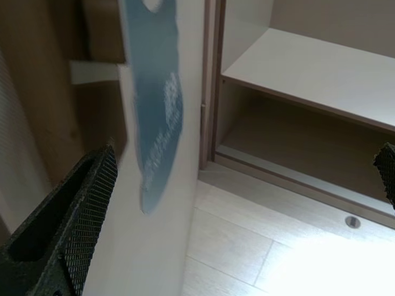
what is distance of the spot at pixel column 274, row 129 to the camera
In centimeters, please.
153.2

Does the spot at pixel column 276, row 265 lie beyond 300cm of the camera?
No

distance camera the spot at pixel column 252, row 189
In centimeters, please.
134.4

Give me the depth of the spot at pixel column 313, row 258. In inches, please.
45.2

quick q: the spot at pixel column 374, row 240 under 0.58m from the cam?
No

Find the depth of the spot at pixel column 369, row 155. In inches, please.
56.9

